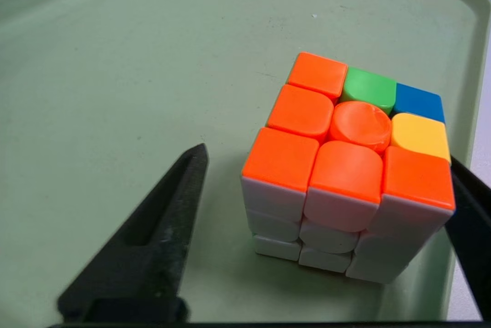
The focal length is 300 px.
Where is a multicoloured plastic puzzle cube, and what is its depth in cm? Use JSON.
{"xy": [349, 194], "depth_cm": 7.7}
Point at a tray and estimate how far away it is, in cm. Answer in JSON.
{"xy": [139, 78], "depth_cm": 16.4}
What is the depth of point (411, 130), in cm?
9.1
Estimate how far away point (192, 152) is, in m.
0.11
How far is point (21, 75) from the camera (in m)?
0.15
